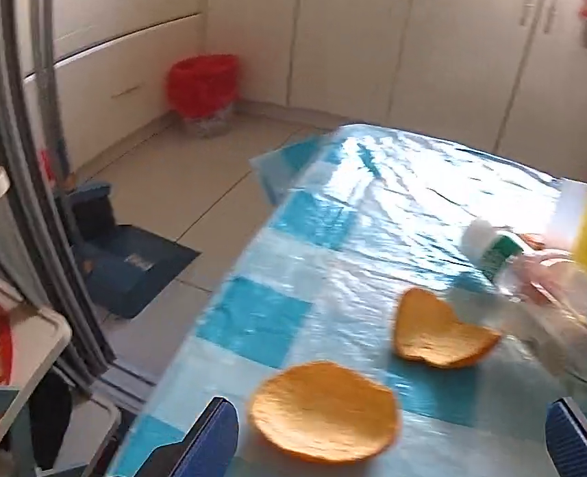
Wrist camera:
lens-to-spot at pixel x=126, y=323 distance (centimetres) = 80.6
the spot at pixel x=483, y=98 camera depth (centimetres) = 116.0
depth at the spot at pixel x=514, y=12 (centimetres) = 97.0
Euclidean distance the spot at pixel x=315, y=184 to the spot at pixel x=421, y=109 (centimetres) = 105.0
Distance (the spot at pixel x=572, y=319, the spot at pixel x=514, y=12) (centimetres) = 114.4
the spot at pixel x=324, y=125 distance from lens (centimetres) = 146.5
